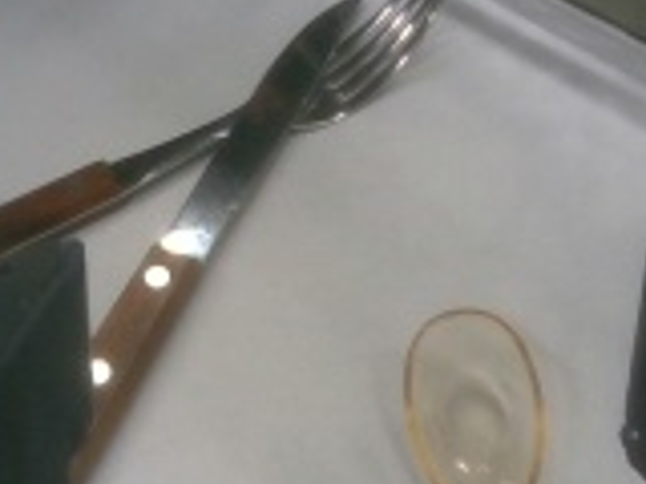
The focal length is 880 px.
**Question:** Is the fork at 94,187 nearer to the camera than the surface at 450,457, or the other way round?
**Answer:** the surface at 450,457

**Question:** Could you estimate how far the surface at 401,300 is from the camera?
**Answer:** ~20.6 cm

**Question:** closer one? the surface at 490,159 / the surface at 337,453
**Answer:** the surface at 337,453

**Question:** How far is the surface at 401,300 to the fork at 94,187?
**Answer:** ~8.6 cm

